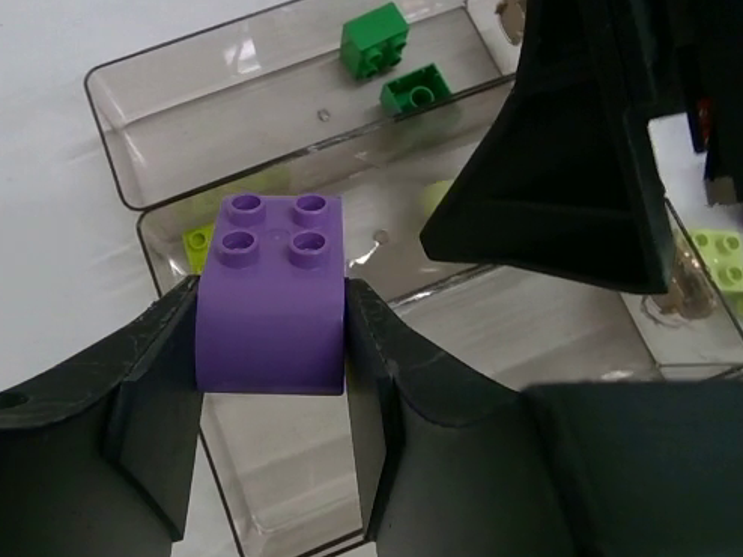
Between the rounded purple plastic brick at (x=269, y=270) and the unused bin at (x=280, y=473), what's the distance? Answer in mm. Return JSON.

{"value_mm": 193}

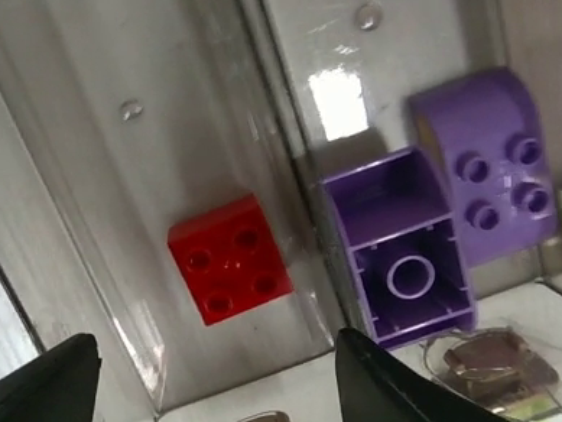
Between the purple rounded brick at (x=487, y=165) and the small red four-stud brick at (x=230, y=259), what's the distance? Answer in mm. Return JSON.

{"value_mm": 84}

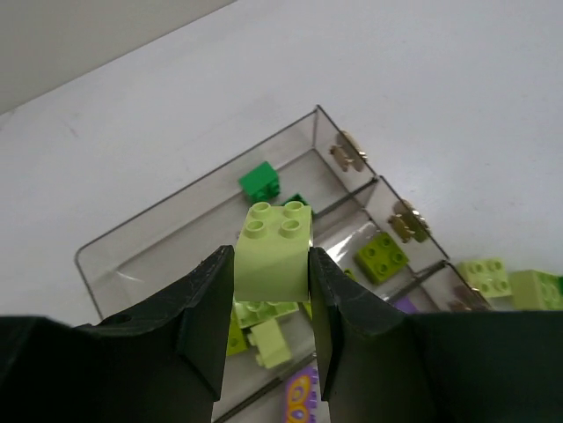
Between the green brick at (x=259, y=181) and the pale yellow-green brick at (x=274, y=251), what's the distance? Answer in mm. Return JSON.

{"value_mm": 160}

